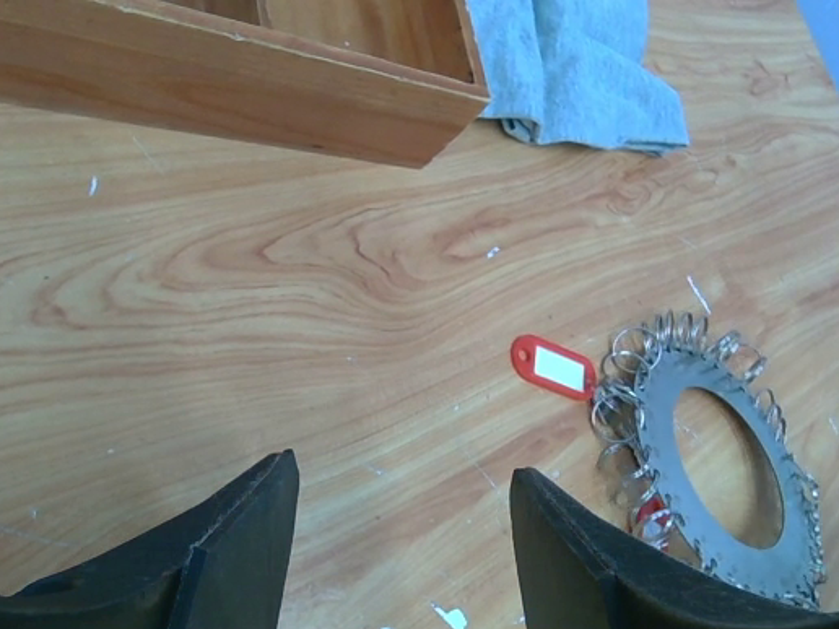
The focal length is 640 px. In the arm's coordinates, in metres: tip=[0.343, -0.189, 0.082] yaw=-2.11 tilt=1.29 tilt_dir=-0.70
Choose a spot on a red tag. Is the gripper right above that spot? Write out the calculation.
Red tag: pixel (550, 366)
Going straight down, the gripper lands at: (291, 519)
Gap right in the image ≈ 0.115 m
Gap up in the image ≈ 0.082 m
Image right, in the arm's axes = (cos(yaw), sin(yaw)) = (cos(-2.11), sin(-2.11)) = (-0.513, -0.858)
Image up, in the arm's axes = (-sin(yaw), cos(yaw)) = (0.858, -0.513)
Move = gap right × image right + gap up × image up = 0.115 × (-0.513, -0.858) + 0.082 × (0.858, -0.513) = (0.011, -0.141) m
New position = tip + move = (0.343, -0.189) + (0.011, -0.141) = (0.354, -0.330) m
Distance to move = √(0.011² + (-0.141)²) = 0.141 m
Lined up (within 0.02 m)? 0.141 ≥ 0.02, so no
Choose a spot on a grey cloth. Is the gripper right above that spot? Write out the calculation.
Grey cloth: pixel (568, 80)
Going straight down, the gripper lands at: (291, 519)
Gap right in the image ≈ 0.114 m
Gap up in the image ≈ 0.229 m
Image right, in the arm's axes = (cos(yaw), sin(yaw)) = (cos(-2.11), sin(-2.11)) = (-0.513, -0.858)
Image up, in the arm's axes = (-sin(yaw), cos(yaw)) = (0.858, -0.513)
Move = gap right × image right + gap up × image up = 0.114 × (-0.513, -0.858) + 0.229 × (0.858, -0.513) = (0.138, -0.215) m
New position = tip + move = (0.343, -0.189) + (0.138, -0.215) = (0.481, -0.404) m
Distance to move = √(0.138² + (-0.215)²) = 0.255 m
Lined up (within 0.02 m)? 0.255 ≥ 0.02, so no
